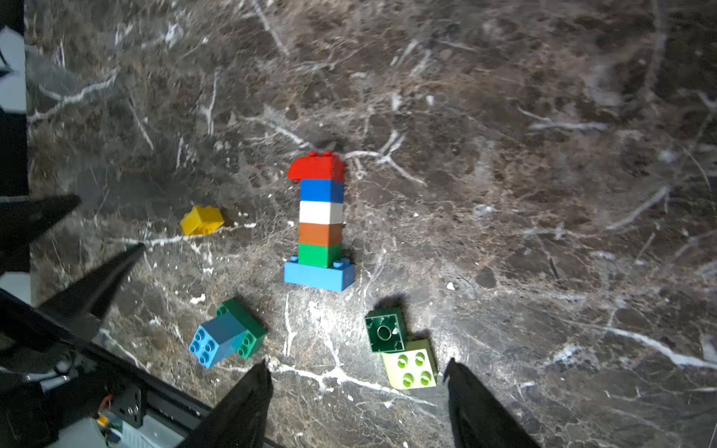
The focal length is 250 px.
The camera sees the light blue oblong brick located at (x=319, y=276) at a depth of 24 centimetres.
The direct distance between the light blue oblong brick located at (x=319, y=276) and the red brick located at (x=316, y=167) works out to 10 centimetres.
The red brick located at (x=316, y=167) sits 23 centimetres from the camera.
